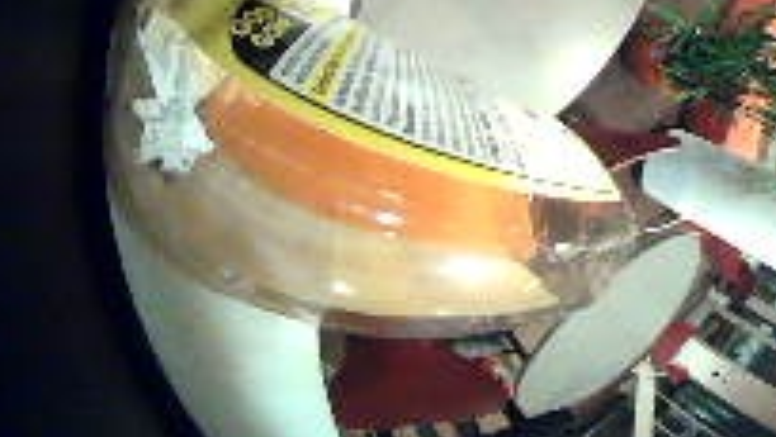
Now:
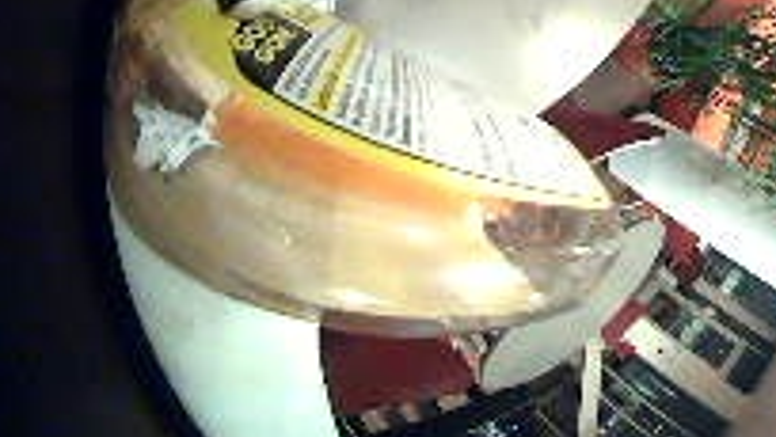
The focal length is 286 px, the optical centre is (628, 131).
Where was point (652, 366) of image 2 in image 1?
[708, 389]
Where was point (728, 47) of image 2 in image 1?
[741, 50]
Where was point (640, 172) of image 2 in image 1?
[675, 189]
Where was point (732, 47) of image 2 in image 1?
[747, 50]
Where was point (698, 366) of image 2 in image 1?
[755, 386]
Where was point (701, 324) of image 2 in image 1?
[758, 343]
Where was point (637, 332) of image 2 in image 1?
[689, 355]
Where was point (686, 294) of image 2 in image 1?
[739, 313]
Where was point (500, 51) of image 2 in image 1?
[495, 71]
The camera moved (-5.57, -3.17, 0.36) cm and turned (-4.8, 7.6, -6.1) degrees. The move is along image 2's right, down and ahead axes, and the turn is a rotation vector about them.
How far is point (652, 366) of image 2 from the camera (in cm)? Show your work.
In image 1: (708, 389)
Lens distortion: too large to triangulate
Depth: about 443.8 cm
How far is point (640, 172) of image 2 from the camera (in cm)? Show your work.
In image 1: (675, 189)
Lens distortion: small
With the camera's turn undone = (675, 189) rotated by (4.8, -7.6, 6.1) degrees = (631, 166)
Disparity in x = 631 - 640 = -9 px, too small to triangulate
Depth: about 162.6 cm
